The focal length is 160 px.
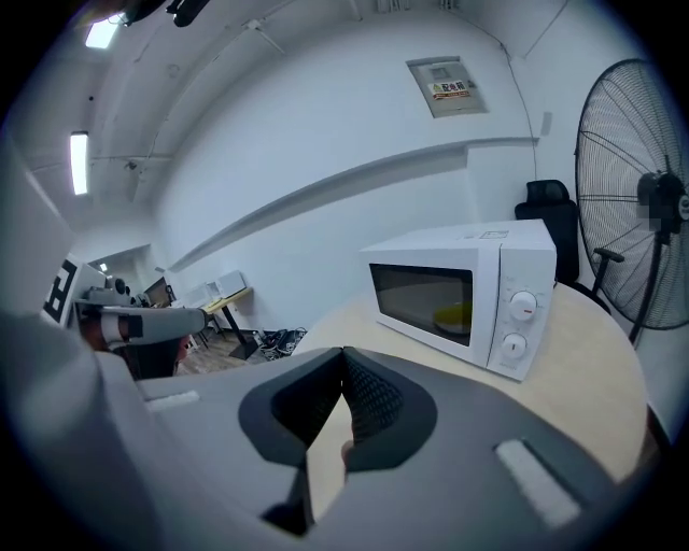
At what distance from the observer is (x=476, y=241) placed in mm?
223

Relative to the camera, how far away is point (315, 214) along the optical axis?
136.8 centimetres

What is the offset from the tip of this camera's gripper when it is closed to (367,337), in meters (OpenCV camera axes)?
(0.078, 0.156, 0.370)

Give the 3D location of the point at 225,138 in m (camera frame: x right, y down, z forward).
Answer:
(-1.279, -1.415, 1.212)

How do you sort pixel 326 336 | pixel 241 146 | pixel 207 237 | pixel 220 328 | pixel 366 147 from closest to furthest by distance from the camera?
1. pixel 326 336
2. pixel 366 147
3. pixel 241 146
4. pixel 207 237
5. pixel 220 328

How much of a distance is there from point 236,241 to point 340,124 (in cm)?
166.1

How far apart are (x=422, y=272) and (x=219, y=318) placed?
314.6 centimetres

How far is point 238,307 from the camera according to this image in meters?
2.06

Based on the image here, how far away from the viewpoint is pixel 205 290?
1.68 m

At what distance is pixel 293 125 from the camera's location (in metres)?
1.03

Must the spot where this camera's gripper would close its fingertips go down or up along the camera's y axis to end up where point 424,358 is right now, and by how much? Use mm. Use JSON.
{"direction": "down", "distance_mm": 158}

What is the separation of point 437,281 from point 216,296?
2.22m

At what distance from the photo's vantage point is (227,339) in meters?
2.10

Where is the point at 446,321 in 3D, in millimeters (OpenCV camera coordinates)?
(210, 107, 296)

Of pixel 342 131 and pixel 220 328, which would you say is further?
pixel 220 328

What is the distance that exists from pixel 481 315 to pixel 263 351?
1.95m

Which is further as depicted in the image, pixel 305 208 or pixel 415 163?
pixel 305 208

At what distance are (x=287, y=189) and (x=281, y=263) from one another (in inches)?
28.98

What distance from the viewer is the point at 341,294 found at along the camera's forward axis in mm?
1517

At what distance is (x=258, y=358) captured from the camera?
1.56 meters

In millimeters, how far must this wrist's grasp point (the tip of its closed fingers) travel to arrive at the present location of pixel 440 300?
275

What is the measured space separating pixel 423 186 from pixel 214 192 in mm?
2117

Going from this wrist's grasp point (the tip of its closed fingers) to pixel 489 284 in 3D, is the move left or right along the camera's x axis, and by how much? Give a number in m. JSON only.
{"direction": "right", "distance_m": 0.220}

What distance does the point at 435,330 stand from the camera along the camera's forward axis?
32.6 centimetres

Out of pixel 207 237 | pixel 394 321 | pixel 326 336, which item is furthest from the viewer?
pixel 207 237

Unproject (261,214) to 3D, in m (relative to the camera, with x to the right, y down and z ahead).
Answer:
(-0.866, -0.572, 1.526)

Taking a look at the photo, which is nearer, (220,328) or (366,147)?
(366,147)
